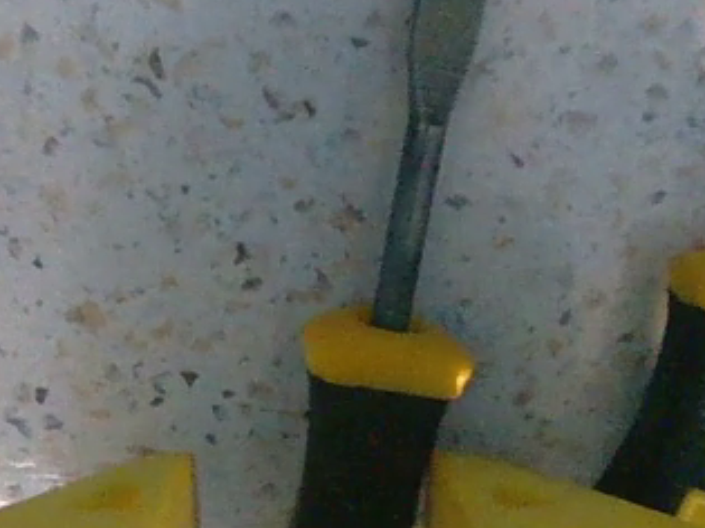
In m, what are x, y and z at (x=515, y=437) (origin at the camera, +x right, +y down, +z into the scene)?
(0.018, 0.019, 0.102)

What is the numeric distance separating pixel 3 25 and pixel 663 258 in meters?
0.074

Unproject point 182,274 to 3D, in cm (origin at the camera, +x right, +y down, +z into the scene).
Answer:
(-1.9, 0.1, 9.5)

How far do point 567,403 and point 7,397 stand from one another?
0.063 m

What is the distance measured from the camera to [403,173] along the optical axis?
9.1 cm

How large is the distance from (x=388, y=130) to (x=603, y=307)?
30mm

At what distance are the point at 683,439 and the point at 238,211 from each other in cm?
5.1

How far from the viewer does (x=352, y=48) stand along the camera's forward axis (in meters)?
0.089

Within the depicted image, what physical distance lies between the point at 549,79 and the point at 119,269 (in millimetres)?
50

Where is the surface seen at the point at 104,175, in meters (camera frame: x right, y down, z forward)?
(-0.027, -0.009, 0.092)

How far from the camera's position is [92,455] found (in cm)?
10.1

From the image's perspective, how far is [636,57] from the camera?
0.295ft

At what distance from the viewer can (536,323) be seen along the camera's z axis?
0.098 metres

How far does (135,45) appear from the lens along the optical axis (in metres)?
0.088

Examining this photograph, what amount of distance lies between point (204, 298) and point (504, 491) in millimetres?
37

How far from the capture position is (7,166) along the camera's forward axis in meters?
0.091

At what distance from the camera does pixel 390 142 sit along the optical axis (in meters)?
0.092

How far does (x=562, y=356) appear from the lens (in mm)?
99
